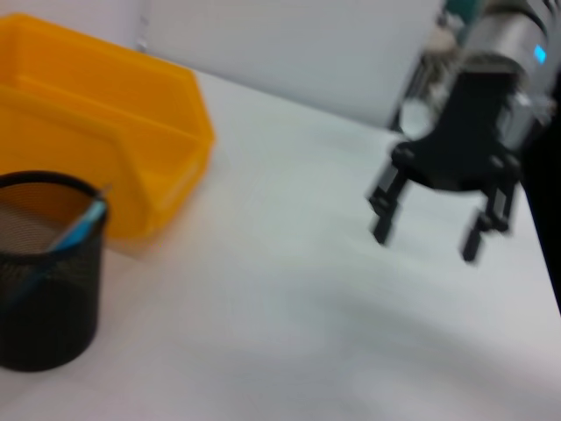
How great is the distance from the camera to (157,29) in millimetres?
810

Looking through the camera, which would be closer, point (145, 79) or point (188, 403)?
point (188, 403)

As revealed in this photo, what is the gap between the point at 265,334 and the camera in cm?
42.0

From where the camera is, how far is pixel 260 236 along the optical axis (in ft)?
1.697

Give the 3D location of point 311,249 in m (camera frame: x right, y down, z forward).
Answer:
(0.036, 0.036, 0.517)

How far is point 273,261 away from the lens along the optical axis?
1.612 feet

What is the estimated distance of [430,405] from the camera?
0.400 meters

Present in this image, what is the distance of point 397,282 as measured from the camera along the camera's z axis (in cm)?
50.4

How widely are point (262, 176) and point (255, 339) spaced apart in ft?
0.774

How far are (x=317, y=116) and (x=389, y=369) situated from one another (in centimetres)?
43.4

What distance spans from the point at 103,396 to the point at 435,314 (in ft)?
0.940

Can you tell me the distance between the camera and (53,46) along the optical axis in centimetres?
50.7

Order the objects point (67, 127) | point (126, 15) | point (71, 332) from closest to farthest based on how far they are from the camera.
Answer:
1. point (71, 332)
2. point (67, 127)
3. point (126, 15)

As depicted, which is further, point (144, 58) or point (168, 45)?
point (168, 45)

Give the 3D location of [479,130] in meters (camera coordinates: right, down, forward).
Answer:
(0.153, -0.062, 0.402)

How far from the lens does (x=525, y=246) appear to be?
60.3cm

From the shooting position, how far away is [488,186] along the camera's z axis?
1.282 ft

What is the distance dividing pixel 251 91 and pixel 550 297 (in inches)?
18.64

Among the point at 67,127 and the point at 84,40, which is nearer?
the point at 67,127

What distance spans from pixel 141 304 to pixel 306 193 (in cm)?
24.4

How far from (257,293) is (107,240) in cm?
14.0

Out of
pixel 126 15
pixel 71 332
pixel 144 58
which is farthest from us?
pixel 126 15

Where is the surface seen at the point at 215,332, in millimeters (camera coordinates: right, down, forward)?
(-46, 93, 412)
